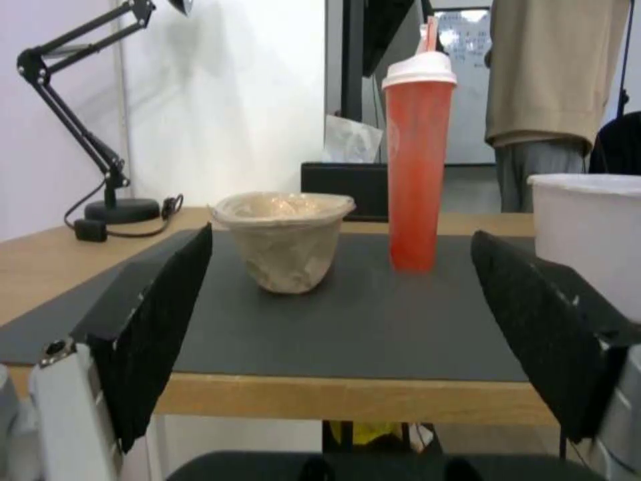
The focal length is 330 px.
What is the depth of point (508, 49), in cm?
116.0
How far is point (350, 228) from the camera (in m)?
0.659
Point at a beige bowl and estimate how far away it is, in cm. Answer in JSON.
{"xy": [284, 240], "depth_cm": 29.8}
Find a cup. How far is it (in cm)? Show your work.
Location: (417, 160)
Edges: (387, 139), (446, 146)
Apparent span = sqrt((446 - 387)**2 + (146 - 139)**2) = 59 px
Real span ~ 7.0 cm
Distance = focal length * real span / apparent span = 330 * 7.0 / 59 = 39.2 cm
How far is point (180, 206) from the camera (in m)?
0.803
